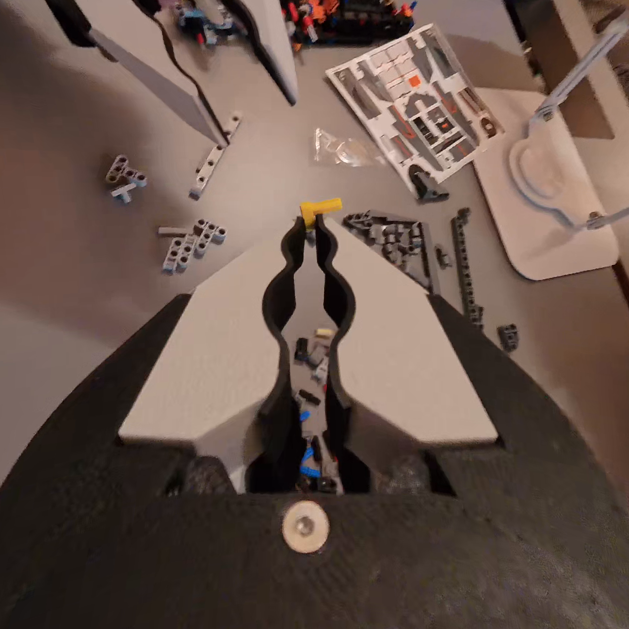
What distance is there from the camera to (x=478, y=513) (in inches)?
2.20

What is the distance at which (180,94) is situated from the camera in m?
0.147

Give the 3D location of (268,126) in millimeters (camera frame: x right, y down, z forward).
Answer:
(-40, -165, 315)

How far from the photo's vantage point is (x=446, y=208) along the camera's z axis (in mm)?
367

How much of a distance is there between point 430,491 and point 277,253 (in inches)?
2.68

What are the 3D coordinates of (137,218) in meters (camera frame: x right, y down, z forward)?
(-0.124, -0.070, 0.265)

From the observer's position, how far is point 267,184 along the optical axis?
12.01 inches

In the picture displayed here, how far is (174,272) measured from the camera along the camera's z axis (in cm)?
26.9

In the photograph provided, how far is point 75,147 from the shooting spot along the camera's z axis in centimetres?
25.8

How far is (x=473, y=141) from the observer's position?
0.393 meters

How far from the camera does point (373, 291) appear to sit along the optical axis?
0.096 meters

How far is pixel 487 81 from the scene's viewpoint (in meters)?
0.428

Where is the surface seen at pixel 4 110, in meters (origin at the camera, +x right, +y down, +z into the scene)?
(-0.212, -0.141, 0.245)
